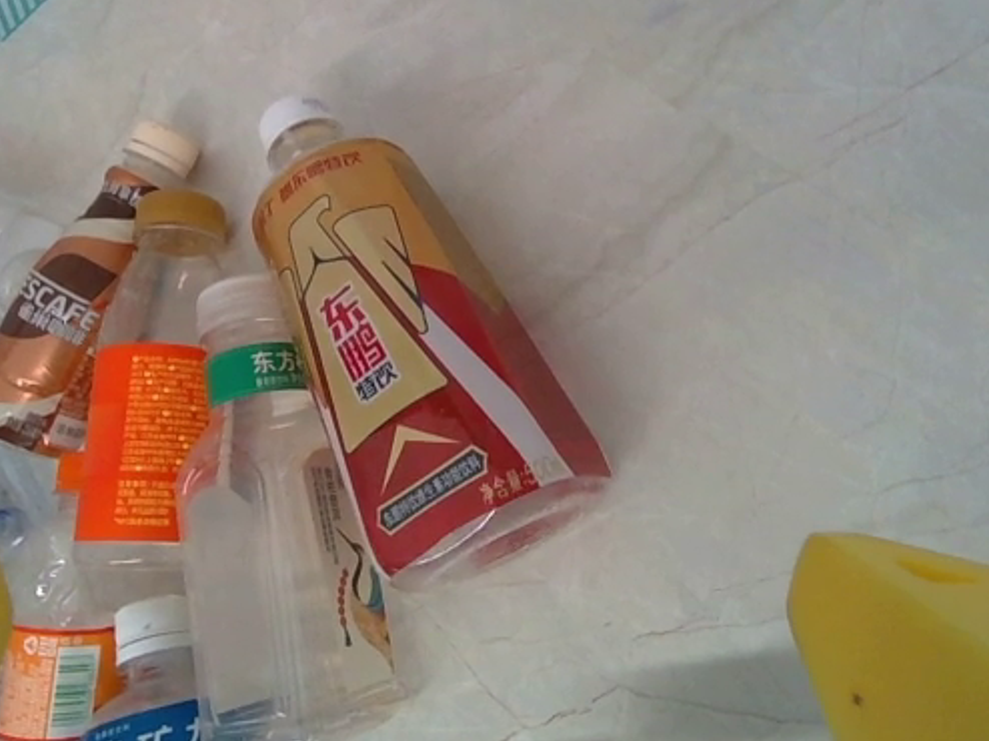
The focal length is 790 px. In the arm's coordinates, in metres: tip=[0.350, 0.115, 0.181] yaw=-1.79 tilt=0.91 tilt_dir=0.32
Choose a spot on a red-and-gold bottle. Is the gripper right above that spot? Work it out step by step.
Red-and-gold bottle: at (435, 379)
Going straight down, the gripper lands at: (722, 536)
Offset right in the picture ≈ -0.057 m
Offset up in the picture ≈ 0.044 m
Picture right, in the arm's axes = (cos(yaw), sin(yaw)) = (cos(-1.79), sin(-1.79)) = (-0.217, -0.976)
Picture up, in the arm's axes = (-sin(yaw), cos(yaw)) = (0.976, -0.217)
Move = offset right · picture right + offset up · picture up = -0.057 · (-0.217, -0.976) + 0.044 · (0.976, -0.217) = (0.055, 0.046) m
New position = tip + move = (0.350, 0.115) + (0.055, 0.046) = (0.405, 0.161) m
Distance to move = √(0.055² + 0.046²) = 0.072 m
Lined up (within 0.02 m)? 0.072 ≥ 0.02, so no
